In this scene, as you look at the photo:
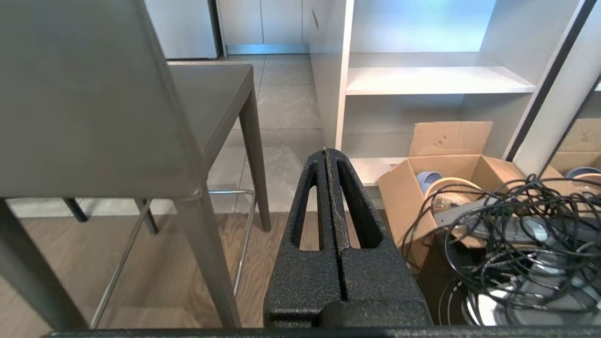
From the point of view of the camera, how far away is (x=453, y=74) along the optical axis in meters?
0.901

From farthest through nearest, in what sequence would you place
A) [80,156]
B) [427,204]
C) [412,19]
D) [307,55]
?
[307,55]
[412,19]
[427,204]
[80,156]

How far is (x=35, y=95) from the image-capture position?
0.973ft

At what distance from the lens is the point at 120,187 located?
369 mm

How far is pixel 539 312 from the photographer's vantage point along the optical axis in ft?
1.582

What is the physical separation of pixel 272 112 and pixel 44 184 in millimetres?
1366

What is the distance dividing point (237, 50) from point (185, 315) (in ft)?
7.084

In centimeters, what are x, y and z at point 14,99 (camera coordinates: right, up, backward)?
(-28.8, 7.1, -29.9)

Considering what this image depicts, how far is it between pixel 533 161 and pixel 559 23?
372mm

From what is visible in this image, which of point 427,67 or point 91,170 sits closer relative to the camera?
point 91,170

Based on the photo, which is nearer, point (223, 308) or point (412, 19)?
point (223, 308)

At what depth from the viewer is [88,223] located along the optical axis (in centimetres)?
104.3

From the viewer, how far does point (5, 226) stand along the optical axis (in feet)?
1.504

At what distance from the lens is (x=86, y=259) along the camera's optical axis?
929 mm

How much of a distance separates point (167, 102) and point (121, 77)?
4.6 cm

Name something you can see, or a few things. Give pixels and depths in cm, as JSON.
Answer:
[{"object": "grey stool", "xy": [85, 94], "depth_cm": 29.6}]

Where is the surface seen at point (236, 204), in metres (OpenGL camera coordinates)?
(-0.239, -0.125, -1.112)

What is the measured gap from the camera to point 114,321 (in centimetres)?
78.1
